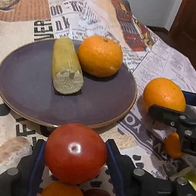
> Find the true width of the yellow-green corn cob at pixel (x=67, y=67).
0.036 m.
